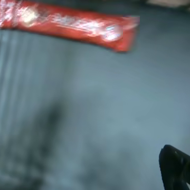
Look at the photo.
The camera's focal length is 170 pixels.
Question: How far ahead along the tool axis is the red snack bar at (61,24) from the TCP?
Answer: ~12.3 centimetres

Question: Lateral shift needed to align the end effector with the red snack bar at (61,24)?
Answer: 1.1 centimetres to the left

